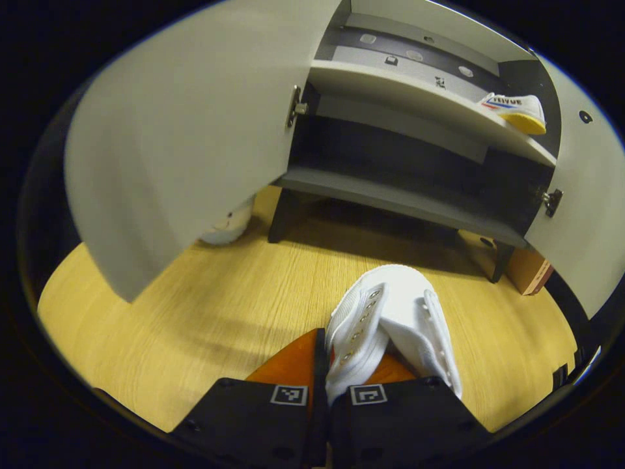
<question>Estimate the depth separation of the spot at x=458, y=115 relative to the wooden floor near x=206, y=312.</question>
<answer>~3.6 cm</answer>
<question>Tell me the distance from the viewpoint to the spot at x=320, y=344.</question>
<answer>~11.7 cm</answer>
<question>What distance separates the grey shoe cabinet near x=395, y=195 from the camera?</question>
<answer>~28.4 cm</answer>
<question>How long would a straight line from the spot at x=195, y=369 to the grey shoe cabinet near x=395, y=195 be?</question>
<answer>~35.0 cm</answer>
